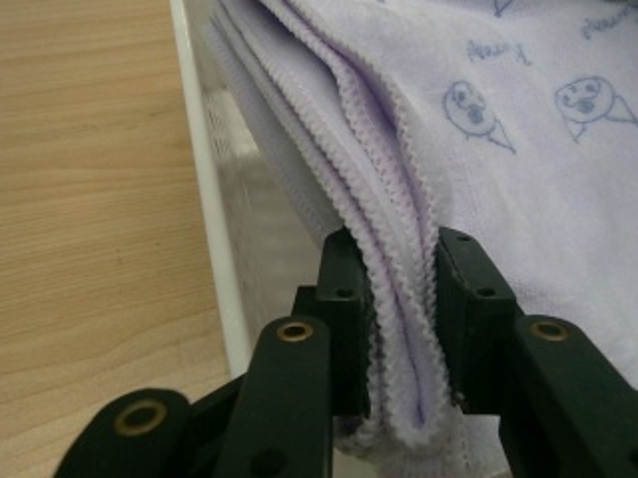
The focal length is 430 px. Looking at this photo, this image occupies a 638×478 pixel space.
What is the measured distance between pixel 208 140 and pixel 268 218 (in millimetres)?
86

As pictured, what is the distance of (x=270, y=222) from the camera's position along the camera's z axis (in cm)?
21.9

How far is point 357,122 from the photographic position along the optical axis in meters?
0.094

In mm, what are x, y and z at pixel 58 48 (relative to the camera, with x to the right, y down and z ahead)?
(-172, -126, 299)

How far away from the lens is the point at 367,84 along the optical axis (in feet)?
0.325

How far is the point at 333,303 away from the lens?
0.245ft

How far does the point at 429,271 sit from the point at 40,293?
191mm

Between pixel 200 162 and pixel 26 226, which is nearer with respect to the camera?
pixel 200 162

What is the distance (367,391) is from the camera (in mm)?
84

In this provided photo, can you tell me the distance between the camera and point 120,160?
9.77 inches

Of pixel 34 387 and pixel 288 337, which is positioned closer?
pixel 288 337

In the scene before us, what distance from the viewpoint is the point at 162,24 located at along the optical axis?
1.029 ft

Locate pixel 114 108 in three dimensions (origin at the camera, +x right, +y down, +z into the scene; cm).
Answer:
(-12.2, -7.8, 26.9)

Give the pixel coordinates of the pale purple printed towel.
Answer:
[569,150]

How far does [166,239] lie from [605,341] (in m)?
0.190

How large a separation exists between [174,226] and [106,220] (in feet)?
0.114

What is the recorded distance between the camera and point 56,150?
0.253 m
